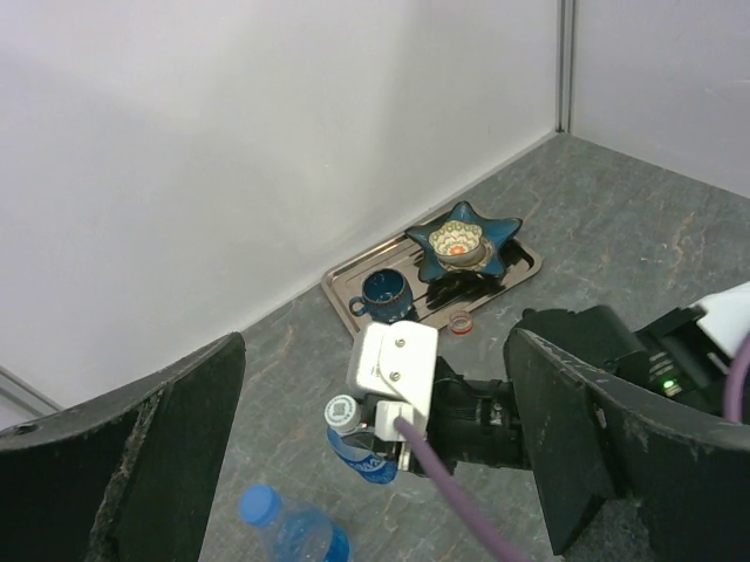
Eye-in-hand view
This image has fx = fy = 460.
Q1. Suppose the image is mirrored top-to-bottom; is the white cap at x=342, y=410 then positioned higher in it than the blue cap at x=261, y=502?
[A] yes
[B] no
A1. [B]

Q2. The blue cap at x=261, y=502 gets reached by a sideways scan starting at the image centre if the scan goes which way, left or right?
[A] right
[B] left
A2. [B]

